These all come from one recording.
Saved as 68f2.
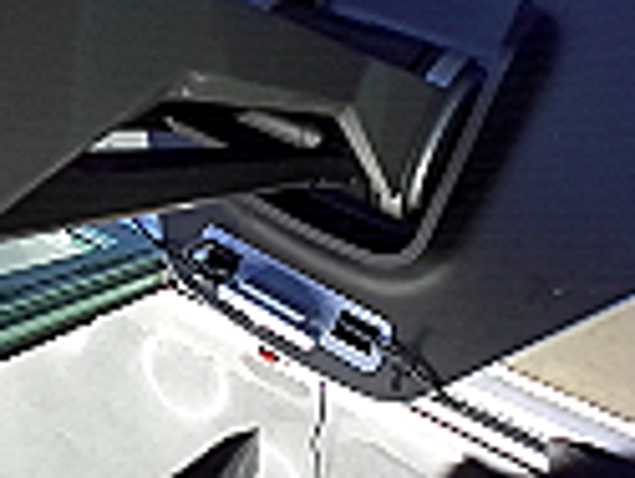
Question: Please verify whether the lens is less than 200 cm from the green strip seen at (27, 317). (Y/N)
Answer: Y

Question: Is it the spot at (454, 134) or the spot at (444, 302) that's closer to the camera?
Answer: spot at (454, 134)

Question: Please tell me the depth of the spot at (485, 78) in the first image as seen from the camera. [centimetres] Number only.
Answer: 30.8

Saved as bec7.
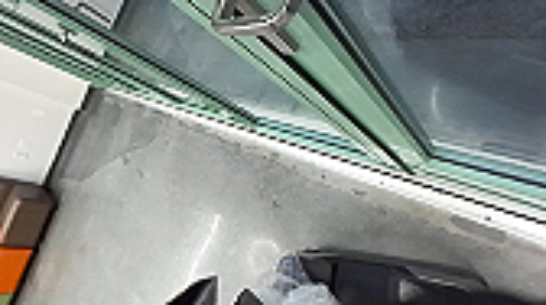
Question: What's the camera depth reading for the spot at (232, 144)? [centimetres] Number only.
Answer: 194.4

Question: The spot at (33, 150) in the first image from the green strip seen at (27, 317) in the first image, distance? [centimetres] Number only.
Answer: 71.2

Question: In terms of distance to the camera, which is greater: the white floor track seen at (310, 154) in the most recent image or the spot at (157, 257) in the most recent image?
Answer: spot at (157, 257) in the most recent image

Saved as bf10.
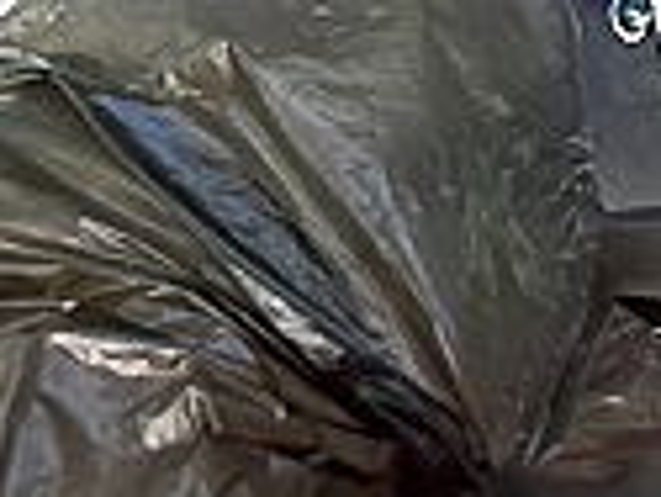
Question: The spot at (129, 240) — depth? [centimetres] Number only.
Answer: 15.6

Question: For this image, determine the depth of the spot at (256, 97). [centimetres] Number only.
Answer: 13.1

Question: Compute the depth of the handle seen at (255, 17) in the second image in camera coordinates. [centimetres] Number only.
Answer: 31.5

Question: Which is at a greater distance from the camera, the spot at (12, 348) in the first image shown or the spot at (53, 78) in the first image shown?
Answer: spot at (12, 348) in the first image shown

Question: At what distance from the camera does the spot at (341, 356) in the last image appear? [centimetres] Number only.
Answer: 12.5

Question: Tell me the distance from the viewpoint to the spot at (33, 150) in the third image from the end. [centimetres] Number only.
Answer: 11.3

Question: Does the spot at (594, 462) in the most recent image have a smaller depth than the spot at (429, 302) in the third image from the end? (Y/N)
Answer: Y

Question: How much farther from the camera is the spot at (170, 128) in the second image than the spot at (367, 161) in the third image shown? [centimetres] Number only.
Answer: 238.3

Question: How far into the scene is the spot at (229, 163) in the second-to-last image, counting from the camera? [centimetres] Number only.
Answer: 191.1

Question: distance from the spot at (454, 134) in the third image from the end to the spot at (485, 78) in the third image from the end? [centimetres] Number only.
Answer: 4.4

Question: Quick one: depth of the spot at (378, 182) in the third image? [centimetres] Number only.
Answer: 12.6

